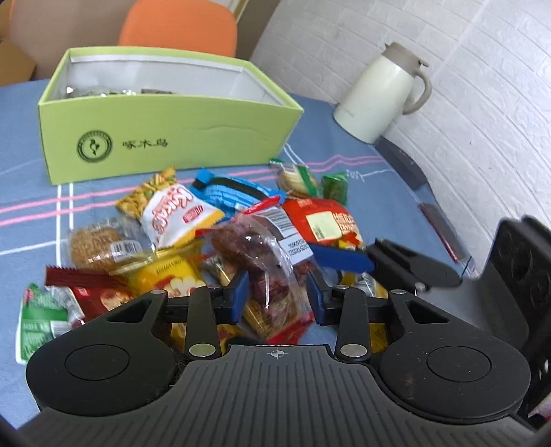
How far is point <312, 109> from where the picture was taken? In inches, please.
22.9 in
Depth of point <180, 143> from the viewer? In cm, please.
23.6 cm
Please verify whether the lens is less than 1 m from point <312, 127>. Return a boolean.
true
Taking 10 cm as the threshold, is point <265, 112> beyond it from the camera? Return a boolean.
true
